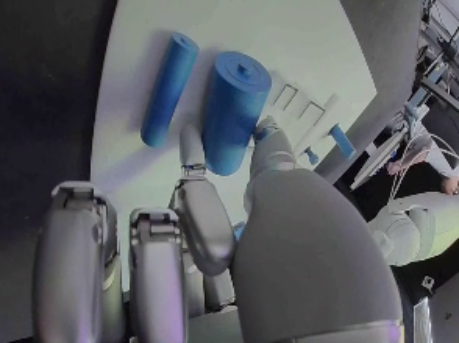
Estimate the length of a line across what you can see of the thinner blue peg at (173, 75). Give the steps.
Actual size: about 4.9 cm
Endpoints: (149, 145), (187, 38)
Size in pixels = sqrt((187 - 149)^2 + (145 - 38)^2) = 114 px
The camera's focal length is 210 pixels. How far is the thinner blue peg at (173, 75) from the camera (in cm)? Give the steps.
Distance = focal length * actual size / size in pixels = 210 * 4.9 / 114 = 9.0 cm
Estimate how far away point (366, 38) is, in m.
0.178
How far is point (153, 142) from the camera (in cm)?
10.9
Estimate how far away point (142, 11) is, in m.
0.073
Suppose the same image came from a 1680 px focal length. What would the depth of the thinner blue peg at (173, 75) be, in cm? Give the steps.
Distance = focal length * actual size / size in pixels = 1680 * 4.9 / 114 = 72.2 cm
